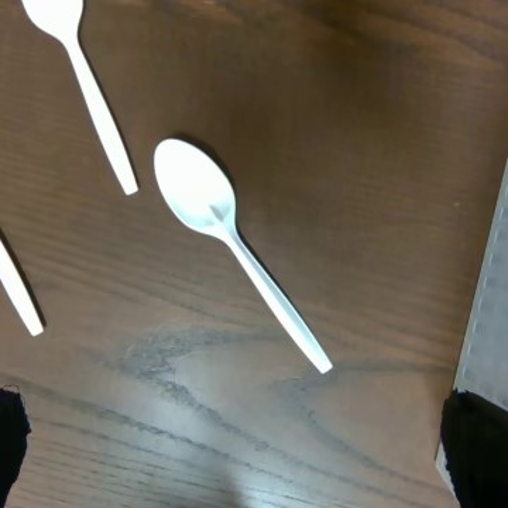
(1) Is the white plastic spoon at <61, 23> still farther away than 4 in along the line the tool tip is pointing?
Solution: Yep
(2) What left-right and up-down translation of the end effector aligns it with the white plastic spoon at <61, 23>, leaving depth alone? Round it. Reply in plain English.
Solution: The move is 4 in left and 3 in up.
